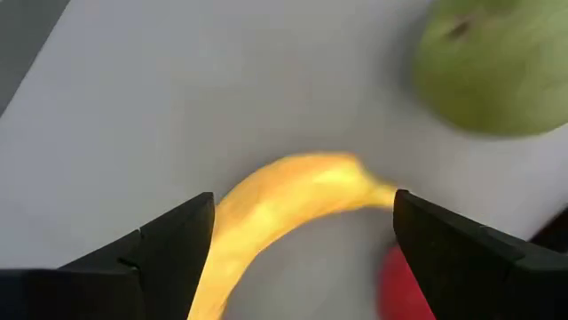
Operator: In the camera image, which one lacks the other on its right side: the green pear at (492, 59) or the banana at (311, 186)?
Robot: the green pear
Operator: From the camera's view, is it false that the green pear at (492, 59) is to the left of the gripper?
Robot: yes
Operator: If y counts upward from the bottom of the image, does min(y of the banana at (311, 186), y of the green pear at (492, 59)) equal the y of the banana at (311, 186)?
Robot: yes
